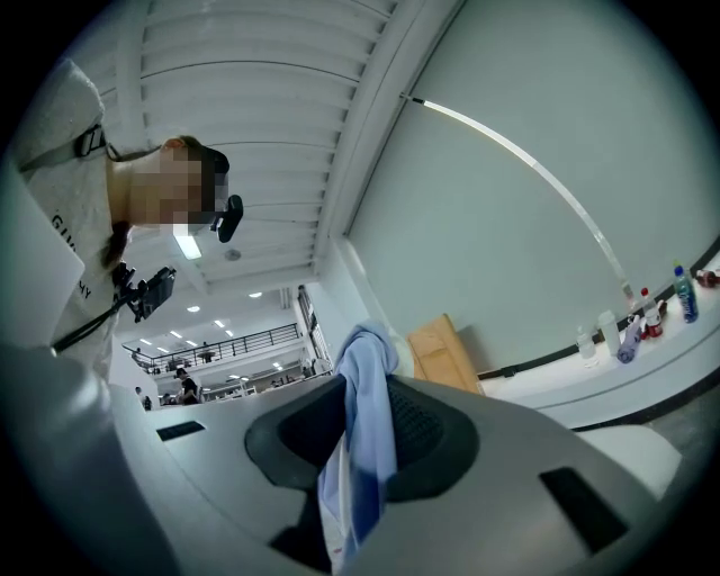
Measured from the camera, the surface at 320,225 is 244 cm away.
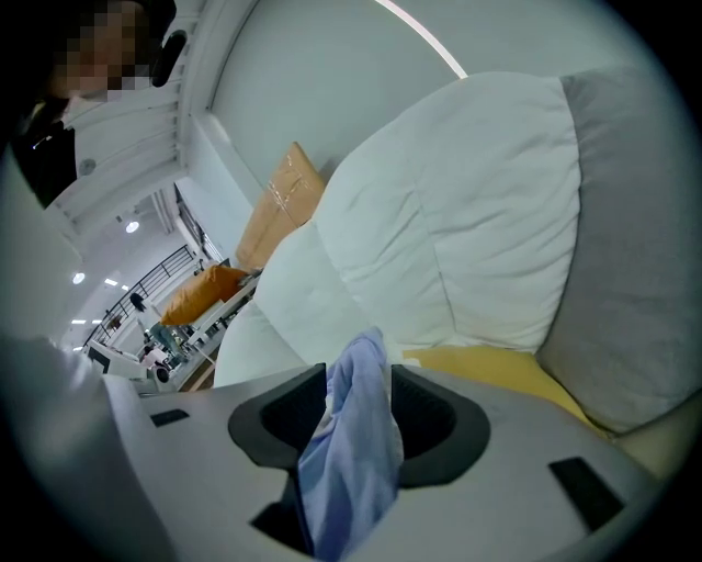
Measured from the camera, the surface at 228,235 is 220 cm away.
